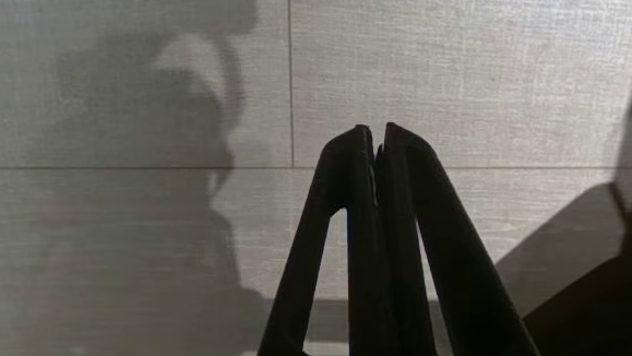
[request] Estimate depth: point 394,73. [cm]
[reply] The estimated depth of point 394,73 from the camera is 43.2 centimeters.
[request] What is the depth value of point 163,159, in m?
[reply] From where the picture was taken, point 163,159 is about 0.458 meters away.
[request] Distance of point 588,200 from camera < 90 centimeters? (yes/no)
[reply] yes
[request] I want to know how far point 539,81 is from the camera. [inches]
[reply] The range from the camera to point 539,81 is 17.0 inches.
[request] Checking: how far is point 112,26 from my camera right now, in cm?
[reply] The distance between the lens and point 112,26 is 42.3 centimeters.
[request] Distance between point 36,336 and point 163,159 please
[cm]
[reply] A straight line from point 36,336 to point 163,159 would be 17.7 centimeters long.
